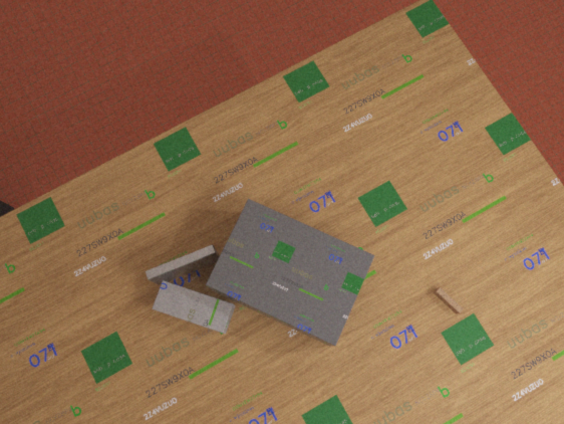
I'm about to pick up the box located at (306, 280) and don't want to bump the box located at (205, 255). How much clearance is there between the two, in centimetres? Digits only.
1.2

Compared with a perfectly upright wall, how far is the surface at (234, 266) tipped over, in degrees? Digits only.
90

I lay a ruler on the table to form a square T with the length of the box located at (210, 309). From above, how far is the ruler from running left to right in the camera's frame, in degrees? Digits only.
72

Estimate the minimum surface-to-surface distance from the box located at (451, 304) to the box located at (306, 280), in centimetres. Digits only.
12.3

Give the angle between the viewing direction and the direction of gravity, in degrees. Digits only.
15

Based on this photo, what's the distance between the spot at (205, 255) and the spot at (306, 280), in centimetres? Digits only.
16.7

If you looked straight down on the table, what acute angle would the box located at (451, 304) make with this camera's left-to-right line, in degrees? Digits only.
45

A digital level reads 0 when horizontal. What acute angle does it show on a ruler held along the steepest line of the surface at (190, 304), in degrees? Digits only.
0

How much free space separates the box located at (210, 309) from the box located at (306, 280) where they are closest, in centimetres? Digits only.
0.6

